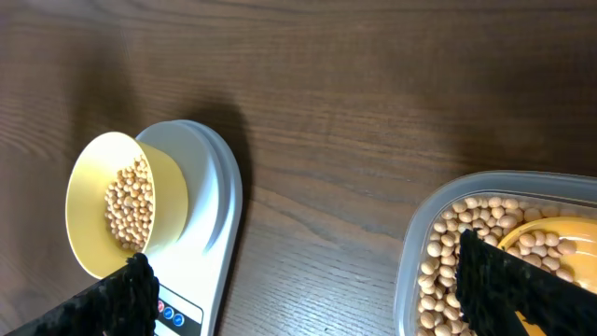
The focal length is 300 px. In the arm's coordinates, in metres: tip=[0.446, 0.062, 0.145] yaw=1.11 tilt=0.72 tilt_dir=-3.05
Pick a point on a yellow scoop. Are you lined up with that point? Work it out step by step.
Yellow scoop: pixel (585, 250)
Where the gripper would land if it went straight down: (378, 242)
Error right in the image ~ 0.102 m
Error up in the image ~ 0.005 m, ignoring height (the point only appears below the landing spot because of the viewpoint)
Image right, in the arm's axes = (cos(yaw), sin(yaw)) = (cos(1.11), sin(1.11)) = (0.445, 0.896)
Image up, in the arm's axes = (-sin(yaw), cos(yaw)) = (-0.896, 0.445)
Move = error right * image right + error up * image up = 0.102 * (0.445, 0.896) + 0.005 * (-0.896, 0.445) = (0.041, 0.094) m
New position = tip + move = (0.446, 0.062) + (0.041, 0.094) = (0.487, 0.156) m
Distance to move = sqrt(0.041**2 + 0.094**2) = 0.103 m
Lined up (within 0.02 m)? 0.103 >= 0.02, so no
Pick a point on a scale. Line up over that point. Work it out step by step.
Scale: pixel (225, 197)
Where the gripper would land if it went straight down: (378, 242)
Error right in the image ~ -0.124 m
Error up in the image ~ 0.036 m
Image right, in the arm's axes = (cos(yaw), sin(yaw)) = (cos(1.11), sin(1.11)) = (0.445, 0.896)
Image up, in the arm's axes = (-sin(yaw), cos(yaw)) = (-0.896, 0.445)
Move = error right * image right + error up * image up = -0.124 * (0.445, 0.896) + 0.036 * (-0.896, 0.445) = (-0.087, -0.095) m
New position = tip + move = (0.446, 0.062) + (-0.087, -0.095) = (0.359, -0.033) m
Distance to move = sqrt((-0.087)**2 + (-0.095)**2) = 0.129 m
Already lined up (within 0.02 m)? 0.129 >= 0.02, so no
